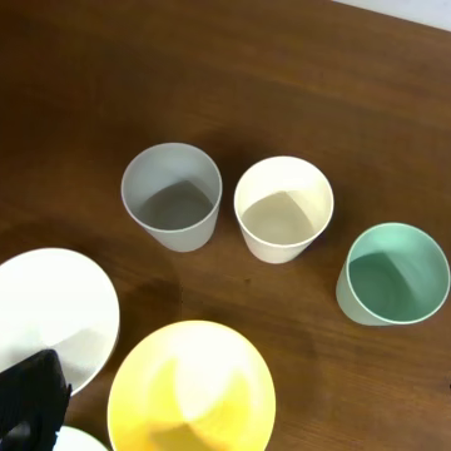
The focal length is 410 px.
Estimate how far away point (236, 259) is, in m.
0.38
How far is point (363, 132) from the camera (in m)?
0.44
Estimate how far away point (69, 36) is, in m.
0.47
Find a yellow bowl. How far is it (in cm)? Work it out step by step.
Pixel: (192, 392)
Opposite edges: (112, 385), (273, 385)
Size in pixels = 273 - 112 = 161 px
Actual size: about 12.1 cm
Depth = focal length * actual size / size in pixels = 410 * 12.1 / 161 = 30.8 cm
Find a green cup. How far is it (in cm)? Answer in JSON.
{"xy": [392, 288], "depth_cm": 37.2}
